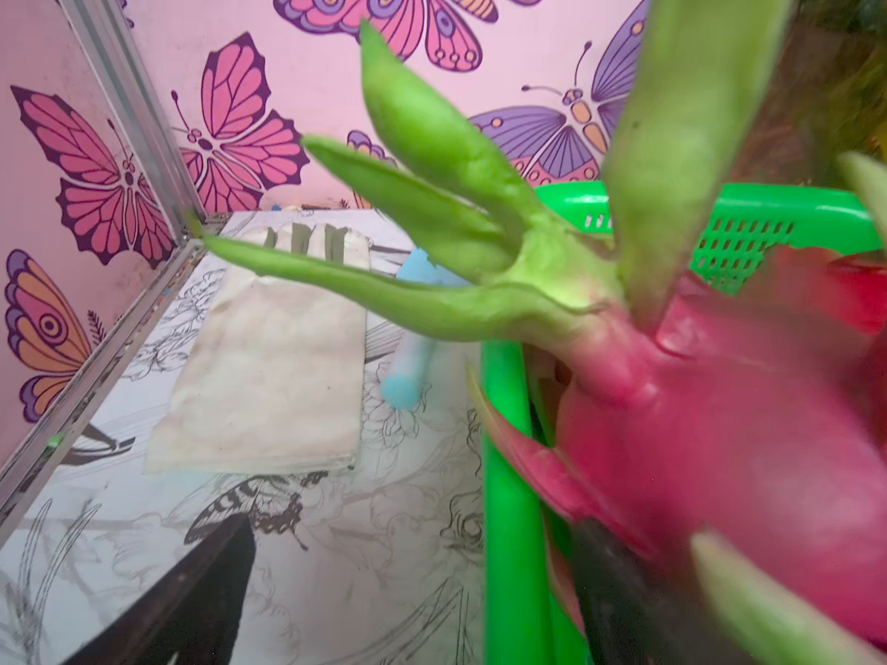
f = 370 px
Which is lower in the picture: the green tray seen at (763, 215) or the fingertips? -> the fingertips
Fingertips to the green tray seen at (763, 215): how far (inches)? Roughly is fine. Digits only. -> 11
